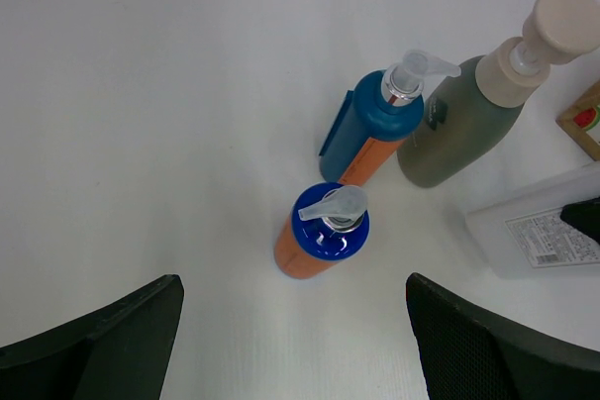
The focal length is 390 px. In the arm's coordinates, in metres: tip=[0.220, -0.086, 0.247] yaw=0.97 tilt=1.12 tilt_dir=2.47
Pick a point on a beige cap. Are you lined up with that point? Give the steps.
Beige cap: pixel (561, 30)
Where the gripper would land if it went straight down: (259, 313)
Offset right in the picture ≈ 0.169 m
Offset up in the picture ≈ 0.159 m
Picture right, in the arm's axes = (cos(yaw), sin(yaw)) = (cos(0.97), sin(0.97)) = (0.565, 0.825)
Picture up, in the arm's axes = (-sin(yaw), cos(yaw)) = (-0.825, 0.565)
Move = offset right × picture right + offset up × picture up = 0.169 × (0.565, 0.825) + 0.159 × (-0.825, 0.565) = (-0.036, 0.229) m
New position = tip + move = (0.220, -0.086) + (-0.036, 0.229) = (0.184, 0.143) m
Length of the move = √((-0.036)² + 0.229²) = 0.232 m
Lined up (within 0.02 m)? 0.232 ≥ 0.02, so no
